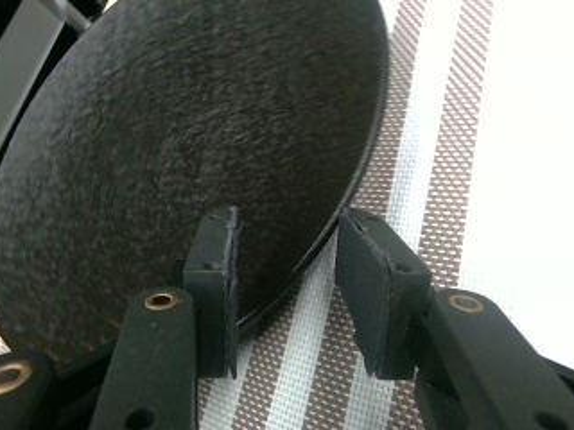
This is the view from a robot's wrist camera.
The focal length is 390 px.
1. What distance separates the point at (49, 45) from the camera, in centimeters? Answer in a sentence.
The point at (49, 45) appears at a camera distance of 137.8 cm.
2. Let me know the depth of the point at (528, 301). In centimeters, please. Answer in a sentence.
Along the camera's viewing axis, the point at (528, 301) is 10.2 cm out.
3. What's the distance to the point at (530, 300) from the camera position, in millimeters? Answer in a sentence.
The z-distance from the camera to the point at (530, 300) is 102 mm.
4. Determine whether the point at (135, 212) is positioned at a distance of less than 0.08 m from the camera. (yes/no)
no
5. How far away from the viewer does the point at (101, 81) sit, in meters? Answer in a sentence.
The point at (101, 81) appears at a camera distance of 0.209 m.
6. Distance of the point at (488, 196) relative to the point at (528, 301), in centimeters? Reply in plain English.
Straight-line distance, the point at (528, 301) to the point at (488, 196): 3.1 cm.
